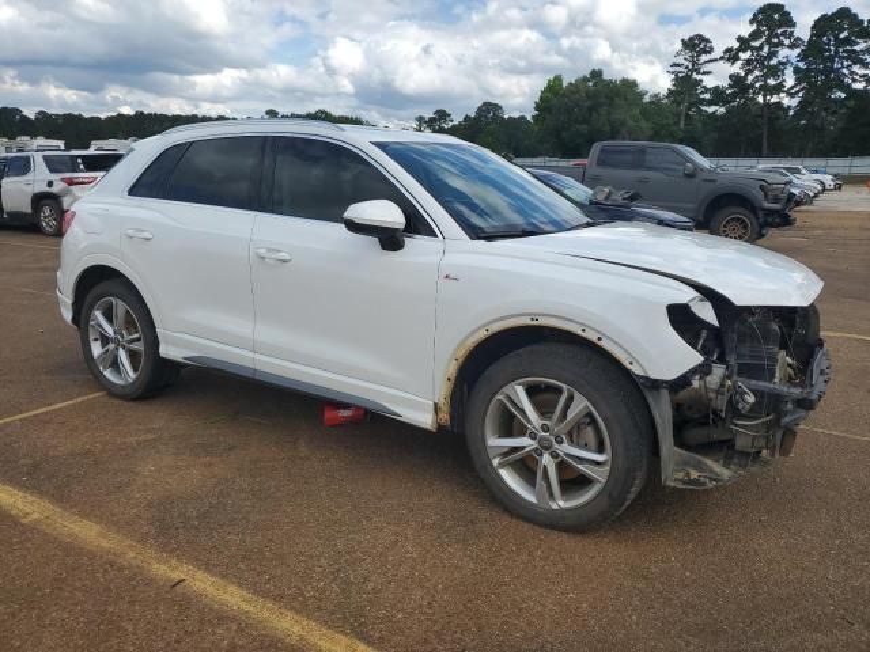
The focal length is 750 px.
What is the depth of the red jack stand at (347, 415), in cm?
421.9
